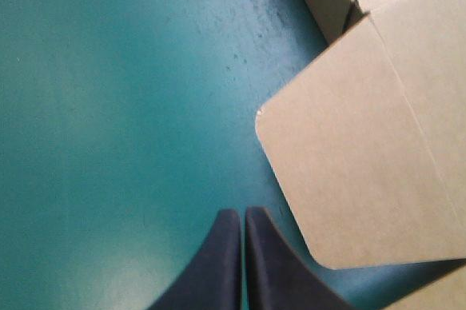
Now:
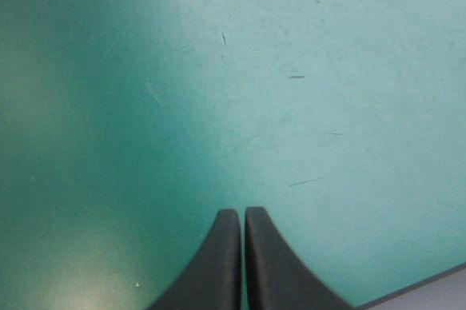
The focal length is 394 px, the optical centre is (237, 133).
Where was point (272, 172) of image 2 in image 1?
out of view
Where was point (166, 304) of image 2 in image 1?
on the gripper
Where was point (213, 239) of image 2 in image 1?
on the gripper
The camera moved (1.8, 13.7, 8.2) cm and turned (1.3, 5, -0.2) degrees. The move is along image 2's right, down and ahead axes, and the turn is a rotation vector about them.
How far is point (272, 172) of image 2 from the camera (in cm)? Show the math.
In image 1: out of view, so can't triangulate
Depth ≈ 22.7 cm
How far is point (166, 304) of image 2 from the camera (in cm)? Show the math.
In image 1: it moves with the camera, so can't triangulate
Depth ≈ 7.0 cm
